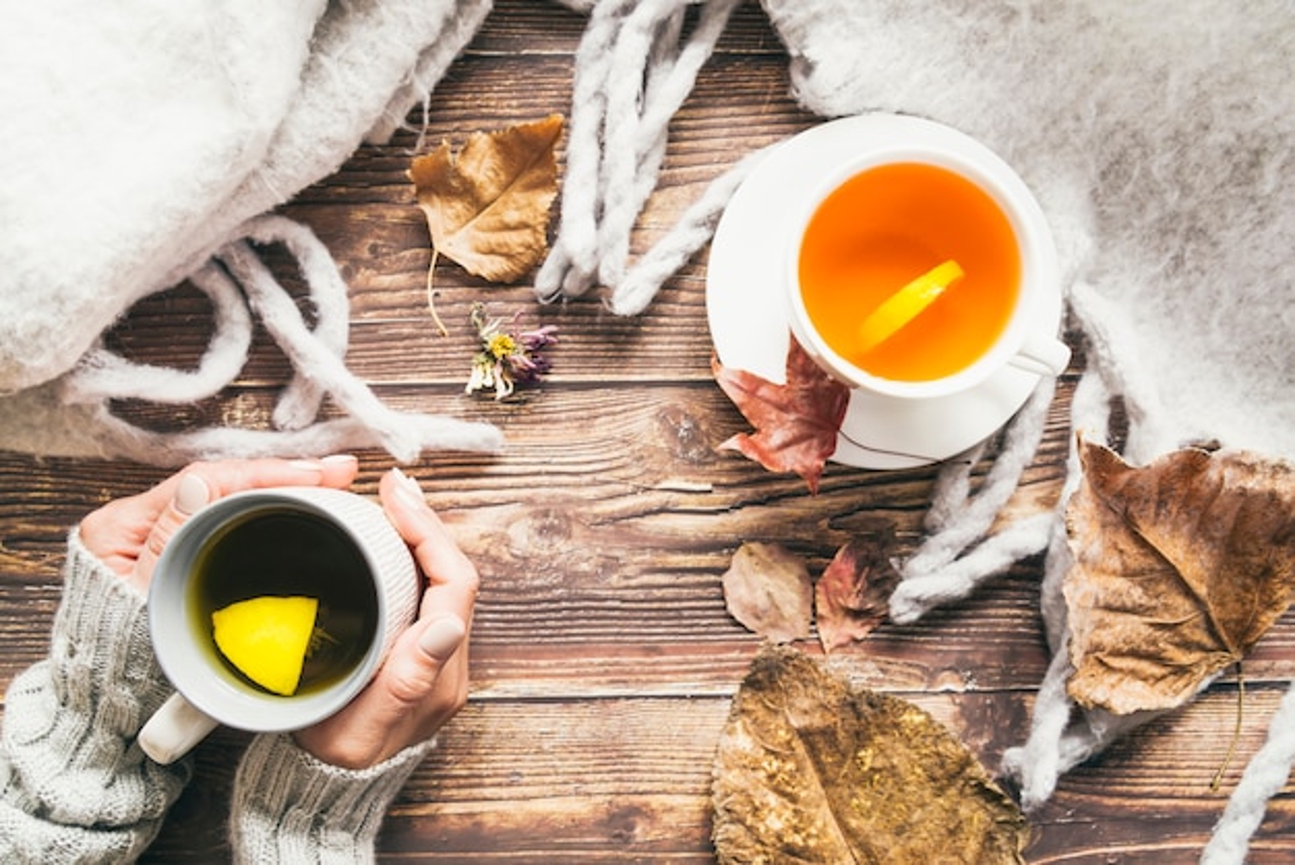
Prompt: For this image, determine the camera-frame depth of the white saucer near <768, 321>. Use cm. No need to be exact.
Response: 72 cm

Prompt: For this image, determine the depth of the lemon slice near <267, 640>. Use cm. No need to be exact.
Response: 65 cm

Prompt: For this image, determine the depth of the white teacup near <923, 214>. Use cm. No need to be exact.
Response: 69 cm

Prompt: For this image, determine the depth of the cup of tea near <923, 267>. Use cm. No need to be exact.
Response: 69 cm

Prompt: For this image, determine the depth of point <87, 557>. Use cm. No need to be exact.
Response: 69 cm

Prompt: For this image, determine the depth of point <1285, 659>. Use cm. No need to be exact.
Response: 76 cm

